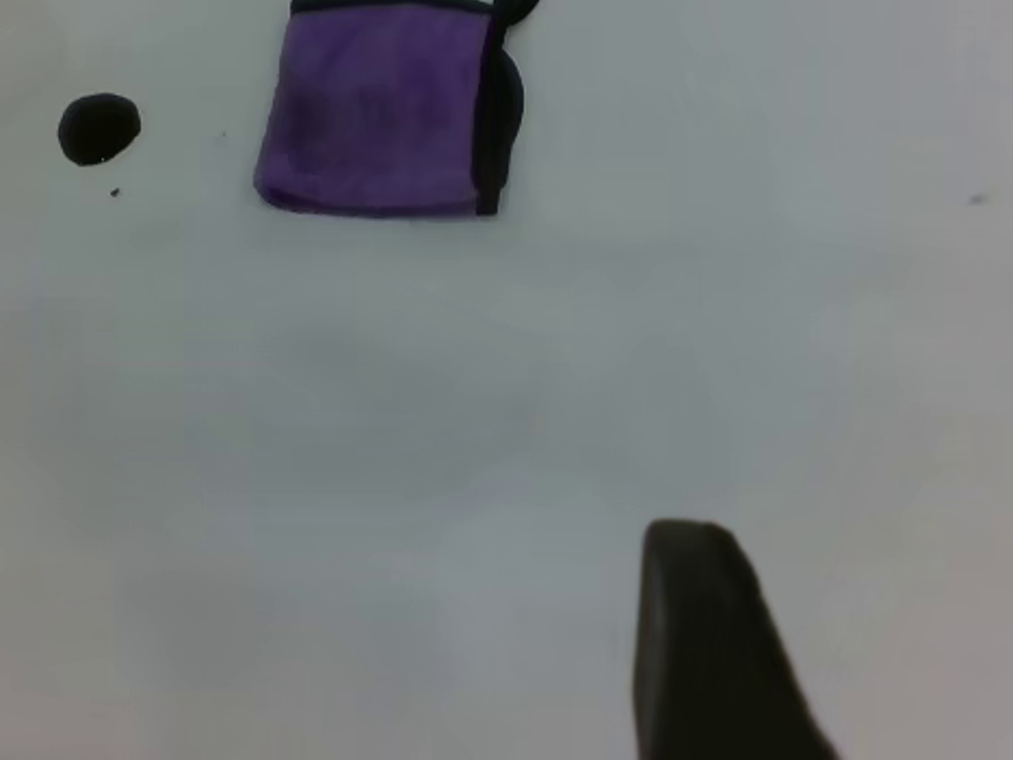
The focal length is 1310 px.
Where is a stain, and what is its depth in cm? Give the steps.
Position in the image: (100, 122)
Edge pixels: (59, 128), (139, 128)
Size in pixels = 139 - 59 = 80 px
True size ≈ 3.8 cm
Depth = focal length × true size / size in pixels = 1310 × 3.8 / 80 = 62.2 cm
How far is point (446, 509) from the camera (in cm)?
50.1
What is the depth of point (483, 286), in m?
0.552
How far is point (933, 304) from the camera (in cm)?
53.4
